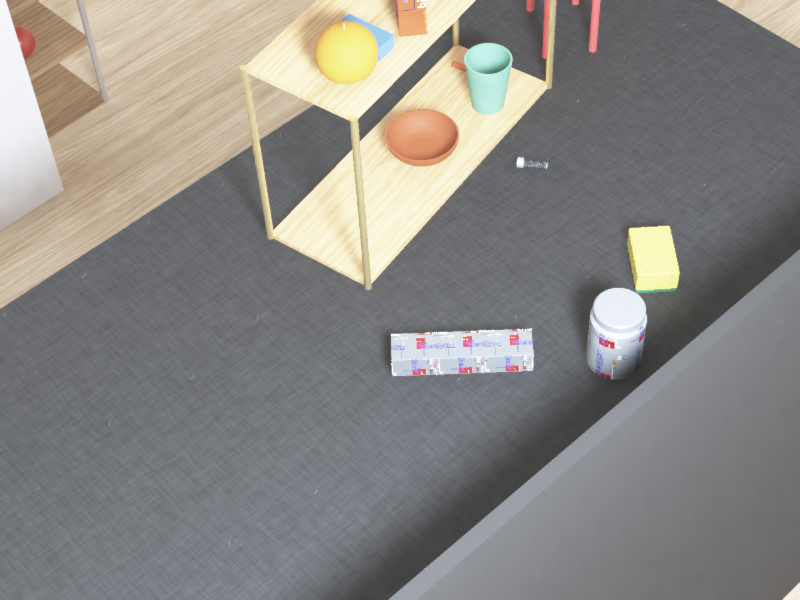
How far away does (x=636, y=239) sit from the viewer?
2077 millimetres

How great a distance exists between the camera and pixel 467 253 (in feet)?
6.97

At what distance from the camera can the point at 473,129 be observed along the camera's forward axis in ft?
7.46

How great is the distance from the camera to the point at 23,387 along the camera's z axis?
78.95 inches

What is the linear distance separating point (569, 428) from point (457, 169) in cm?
48.1

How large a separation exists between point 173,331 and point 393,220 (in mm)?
356

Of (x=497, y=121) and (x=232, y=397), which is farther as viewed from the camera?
(x=497, y=121)

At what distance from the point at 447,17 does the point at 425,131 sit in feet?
1.09

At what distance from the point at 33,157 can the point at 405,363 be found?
5.605ft

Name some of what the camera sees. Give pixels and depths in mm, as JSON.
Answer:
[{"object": "bowl", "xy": [422, 137], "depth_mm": 2260}, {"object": "box", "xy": [462, 352], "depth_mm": 1969}]

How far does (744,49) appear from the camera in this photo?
2.37m

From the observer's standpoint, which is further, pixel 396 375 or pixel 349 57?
pixel 396 375

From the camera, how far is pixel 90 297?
2.10 metres

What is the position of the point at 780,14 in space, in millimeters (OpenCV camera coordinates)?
(975, -731, 3836)

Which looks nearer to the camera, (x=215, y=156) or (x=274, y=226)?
(x=274, y=226)

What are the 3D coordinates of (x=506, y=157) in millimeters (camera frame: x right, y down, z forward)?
(159, -213, 2243)

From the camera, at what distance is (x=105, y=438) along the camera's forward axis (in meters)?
1.95

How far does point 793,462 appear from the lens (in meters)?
2.28
